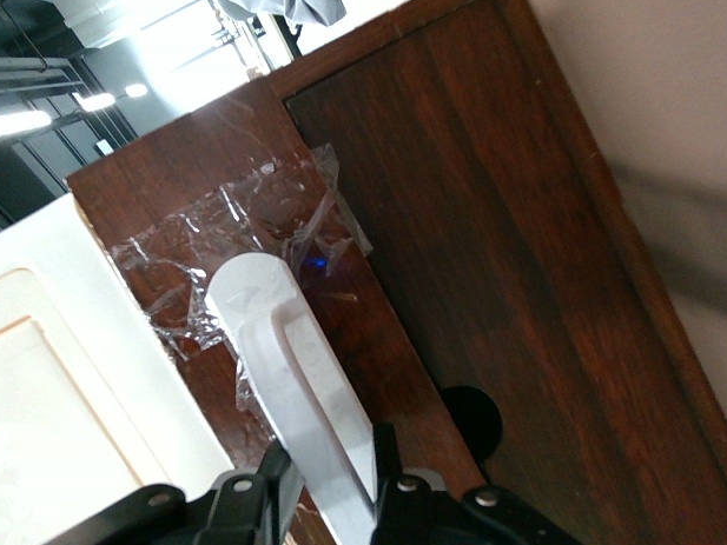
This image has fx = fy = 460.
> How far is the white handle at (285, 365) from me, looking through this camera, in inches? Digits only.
5.2
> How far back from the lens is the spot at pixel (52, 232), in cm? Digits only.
18.7
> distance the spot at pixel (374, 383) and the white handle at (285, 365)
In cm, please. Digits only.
5.5
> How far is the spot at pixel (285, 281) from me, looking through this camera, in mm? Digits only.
150
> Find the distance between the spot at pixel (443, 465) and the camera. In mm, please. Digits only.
185
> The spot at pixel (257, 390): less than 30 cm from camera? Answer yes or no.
Yes
